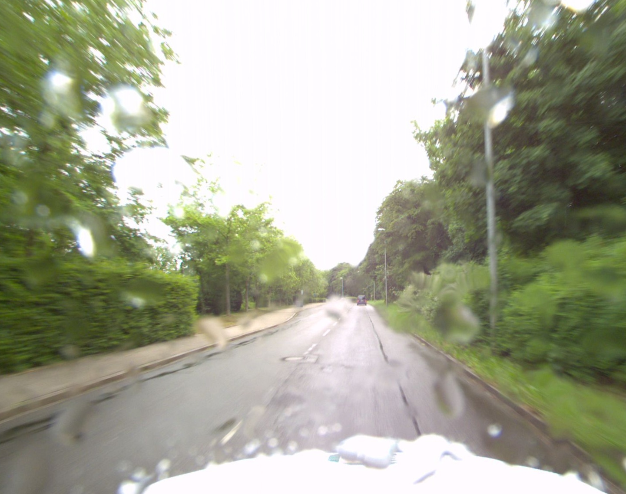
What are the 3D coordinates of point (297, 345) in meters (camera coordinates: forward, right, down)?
(13.03, -0.43, 3.06)

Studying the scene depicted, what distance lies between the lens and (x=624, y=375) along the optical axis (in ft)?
13.9

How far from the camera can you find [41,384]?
8.07 metres

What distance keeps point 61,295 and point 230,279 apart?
72.2 feet

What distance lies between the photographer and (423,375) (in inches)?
299

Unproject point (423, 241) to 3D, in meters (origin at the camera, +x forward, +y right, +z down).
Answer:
(37.18, 10.07, -0.46)

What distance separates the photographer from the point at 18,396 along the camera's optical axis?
281 inches

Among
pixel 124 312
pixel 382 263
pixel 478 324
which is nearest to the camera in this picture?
pixel 478 324

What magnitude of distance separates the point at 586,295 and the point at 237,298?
141ft

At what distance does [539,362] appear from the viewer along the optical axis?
6.53m

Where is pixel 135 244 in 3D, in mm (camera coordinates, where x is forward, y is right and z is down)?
(27703, -10815, -15)

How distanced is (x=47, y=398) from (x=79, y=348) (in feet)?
14.4

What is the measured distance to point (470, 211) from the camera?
1137 cm

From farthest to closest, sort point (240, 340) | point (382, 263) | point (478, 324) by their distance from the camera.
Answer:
point (382, 263) → point (240, 340) → point (478, 324)

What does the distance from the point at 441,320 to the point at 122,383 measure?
402 inches

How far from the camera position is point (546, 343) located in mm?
6035

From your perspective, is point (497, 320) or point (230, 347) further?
point (230, 347)

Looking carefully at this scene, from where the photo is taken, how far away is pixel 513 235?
13.2 metres

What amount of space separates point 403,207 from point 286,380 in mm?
33970

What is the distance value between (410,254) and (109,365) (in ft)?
110

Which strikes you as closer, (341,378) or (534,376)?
(534,376)

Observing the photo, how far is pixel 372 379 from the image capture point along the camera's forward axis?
7.38m

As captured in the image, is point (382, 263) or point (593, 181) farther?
point (382, 263)
